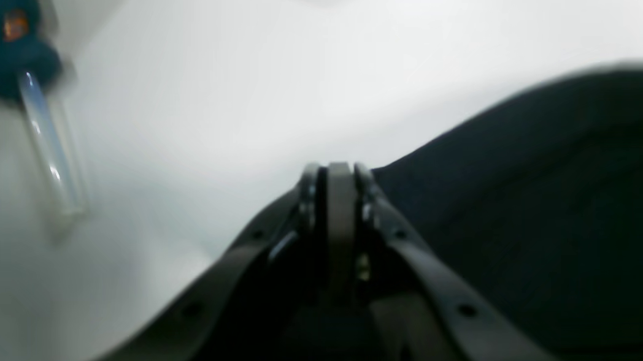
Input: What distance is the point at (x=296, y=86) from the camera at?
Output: 24.7 centimetres
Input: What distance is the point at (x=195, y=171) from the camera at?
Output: 23.8 centimetres
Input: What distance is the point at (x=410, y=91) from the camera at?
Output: 23.7 centimetres
